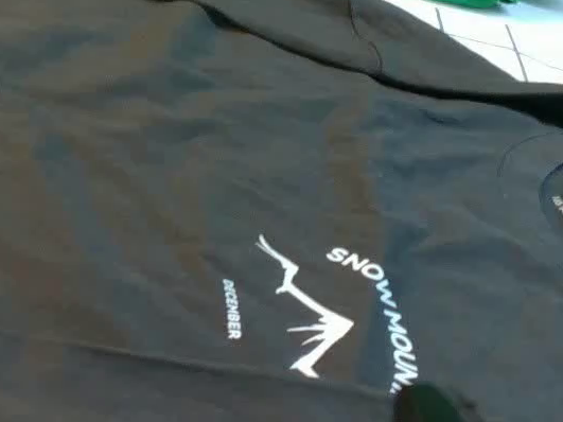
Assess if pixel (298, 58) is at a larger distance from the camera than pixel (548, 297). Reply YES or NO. YES
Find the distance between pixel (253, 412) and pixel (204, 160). ~139 millimeters
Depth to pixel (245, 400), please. It's roughly 310 millimeters from the lens.
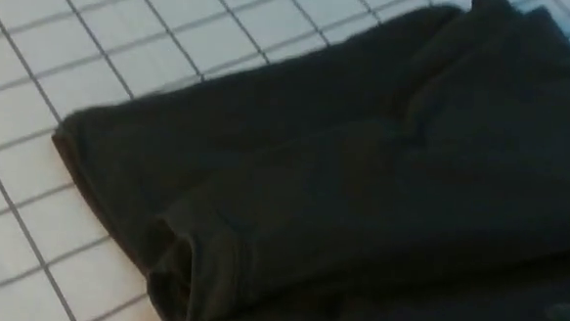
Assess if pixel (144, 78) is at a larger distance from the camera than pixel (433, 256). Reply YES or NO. YES
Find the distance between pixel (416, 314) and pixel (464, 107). ~150 millimeters
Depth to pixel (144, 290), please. It's roughly 468 millimeters from the lens.
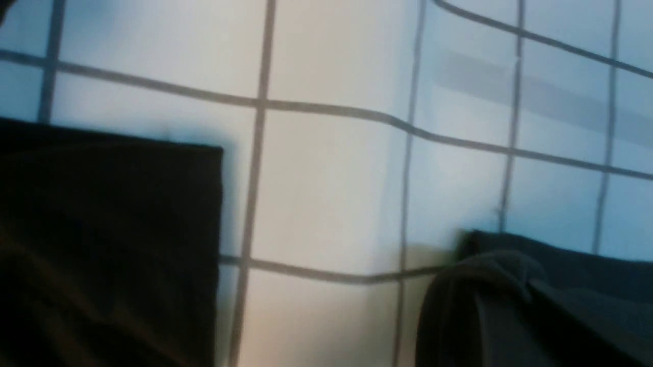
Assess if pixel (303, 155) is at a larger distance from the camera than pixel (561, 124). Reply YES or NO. NO
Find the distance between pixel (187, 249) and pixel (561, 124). ~136 millimeters
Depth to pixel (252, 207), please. It's roughly 122 millimeters from the lens.
